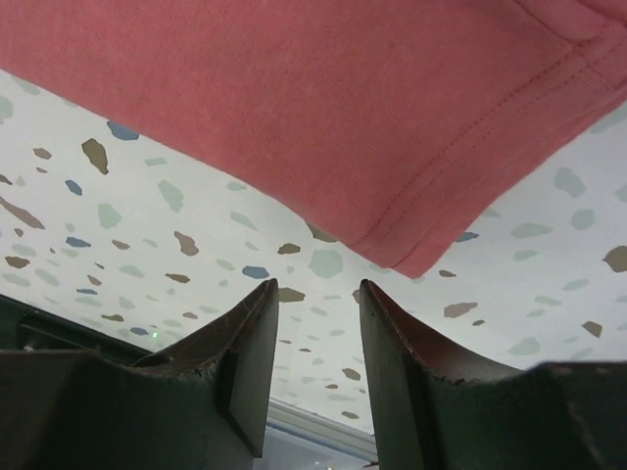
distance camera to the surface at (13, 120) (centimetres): 16.7
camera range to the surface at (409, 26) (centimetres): 11.6
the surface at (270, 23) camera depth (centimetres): 12.1
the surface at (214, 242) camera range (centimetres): 20.8
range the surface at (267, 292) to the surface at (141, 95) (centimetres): 9.0
